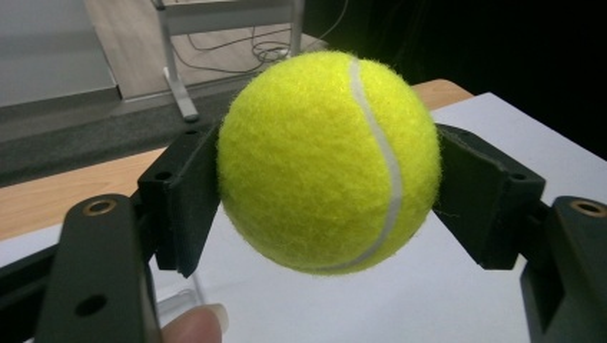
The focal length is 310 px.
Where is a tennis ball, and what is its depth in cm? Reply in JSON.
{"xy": [329, 153], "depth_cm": 7.7}
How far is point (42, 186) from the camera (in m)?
0.36
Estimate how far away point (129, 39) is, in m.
2.10
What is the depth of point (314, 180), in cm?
7.8
